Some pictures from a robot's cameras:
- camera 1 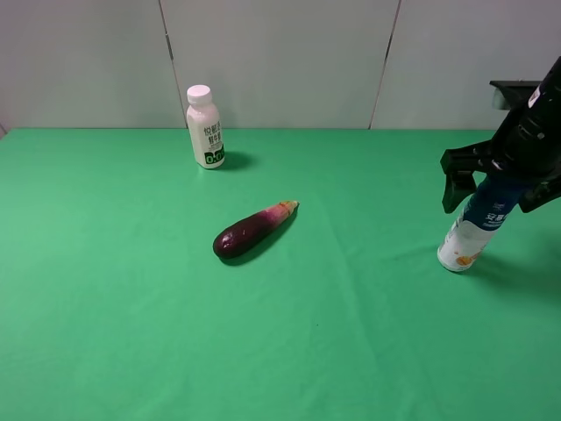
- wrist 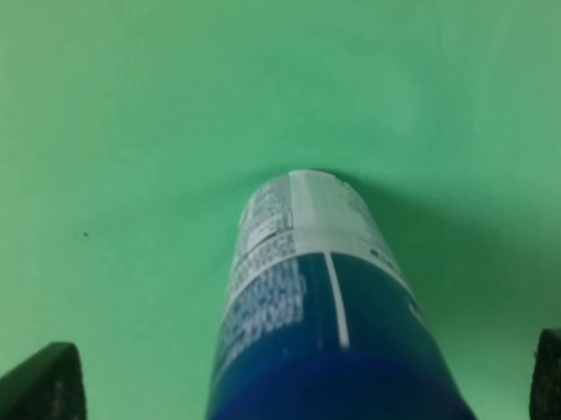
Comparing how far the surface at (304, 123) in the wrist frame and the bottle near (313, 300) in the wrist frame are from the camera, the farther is the surface at (304, 123) in the wrist frame.
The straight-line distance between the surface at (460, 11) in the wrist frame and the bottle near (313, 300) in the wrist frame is six inches.
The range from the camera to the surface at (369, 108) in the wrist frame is nine inches.
